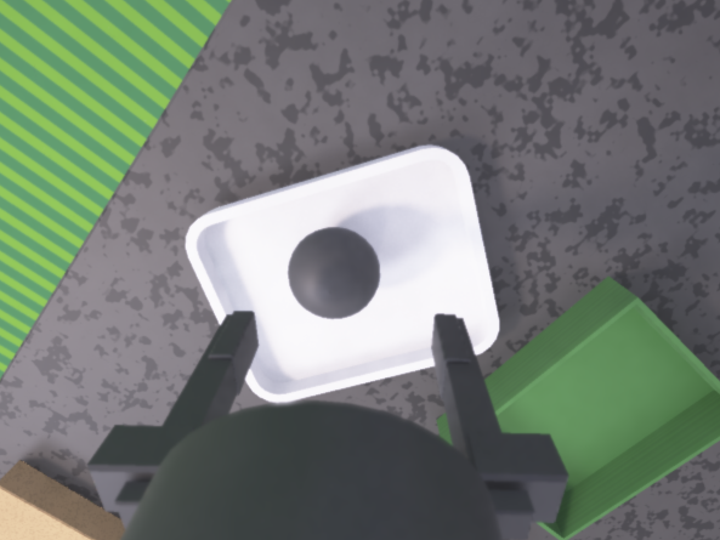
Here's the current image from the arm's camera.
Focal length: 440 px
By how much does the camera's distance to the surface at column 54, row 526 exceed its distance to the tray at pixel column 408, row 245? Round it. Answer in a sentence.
The front-to-back separation from the tray at pixel column 408, row 245 back to the surface at column 54, row 526 is 2 in.
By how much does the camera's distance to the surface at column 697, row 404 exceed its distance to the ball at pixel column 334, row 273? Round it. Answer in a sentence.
The front-to-back separation from the ball at pixel column 334, row 273 back to the surface at column 697, row 404 is 3 in.
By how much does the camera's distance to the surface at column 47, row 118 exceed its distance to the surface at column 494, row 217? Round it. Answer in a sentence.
The front-to-back separation from the surface at column 494, row 217 back to the surface at column 47, row 118 is 31 in.
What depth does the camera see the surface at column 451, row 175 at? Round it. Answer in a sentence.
The camera sees the surface at column 451, row 175 at a depth of 8 in.
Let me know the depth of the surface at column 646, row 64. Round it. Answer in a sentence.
The depth of the surface at column 646, row 64 is 8 in.
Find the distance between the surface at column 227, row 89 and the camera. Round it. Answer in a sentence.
The camera depth at the surface at column 227, row 89 is 8 in.
